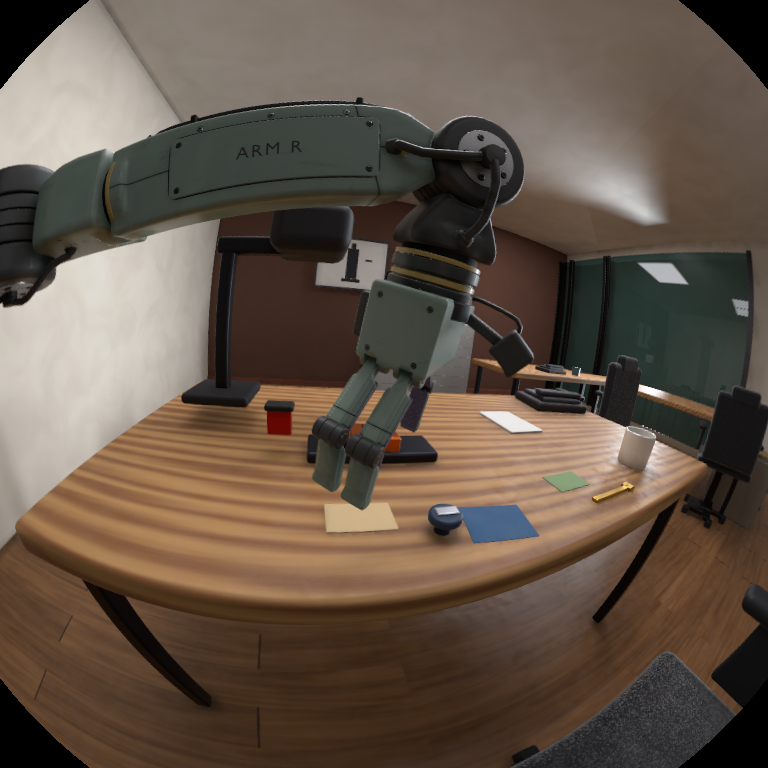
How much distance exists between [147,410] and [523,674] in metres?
3.14

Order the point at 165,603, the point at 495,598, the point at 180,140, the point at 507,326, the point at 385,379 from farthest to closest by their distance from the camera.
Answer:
the point at 507,326 → the point at 385,379 → the point at 495,598 → the point at 165,603 → the point at 180,140

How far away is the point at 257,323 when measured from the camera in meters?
3.75

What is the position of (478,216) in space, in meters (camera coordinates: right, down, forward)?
(0.061, -0.108, 0.160)

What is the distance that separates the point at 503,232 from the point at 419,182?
203.63 inches

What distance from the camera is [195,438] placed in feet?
1.61

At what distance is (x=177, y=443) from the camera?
1.493 feet

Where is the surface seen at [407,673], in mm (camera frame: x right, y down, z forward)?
(73, 895, 582)

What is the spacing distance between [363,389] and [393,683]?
3.163 feet

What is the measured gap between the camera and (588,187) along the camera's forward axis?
2140 millimetres

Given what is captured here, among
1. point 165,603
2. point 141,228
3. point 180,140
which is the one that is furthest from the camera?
point 165,603

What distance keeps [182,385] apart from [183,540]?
3.39m

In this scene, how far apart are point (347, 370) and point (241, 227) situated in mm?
2636

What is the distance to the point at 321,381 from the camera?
4117 millimetres

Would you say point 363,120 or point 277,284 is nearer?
point 363,120

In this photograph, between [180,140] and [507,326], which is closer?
[180,140]

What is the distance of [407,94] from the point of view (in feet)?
4.78

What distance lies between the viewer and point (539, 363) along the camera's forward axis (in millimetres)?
4951

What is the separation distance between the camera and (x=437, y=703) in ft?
1.53

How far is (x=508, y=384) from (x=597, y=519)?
4922mm

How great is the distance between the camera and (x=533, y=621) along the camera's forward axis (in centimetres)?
74.9

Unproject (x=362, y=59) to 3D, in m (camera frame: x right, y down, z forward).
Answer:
(-0.145, -2.192, 1.077)

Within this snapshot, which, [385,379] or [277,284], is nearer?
[385,379]
